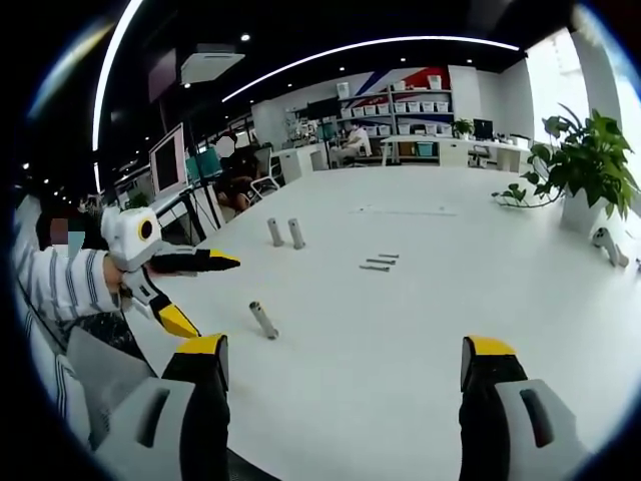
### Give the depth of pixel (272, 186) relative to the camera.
246.0 cm

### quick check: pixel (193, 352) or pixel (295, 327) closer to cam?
pixel (193, 352)

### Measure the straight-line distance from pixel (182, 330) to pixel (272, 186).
250.9 cm

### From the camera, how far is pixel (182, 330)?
16.2 cm

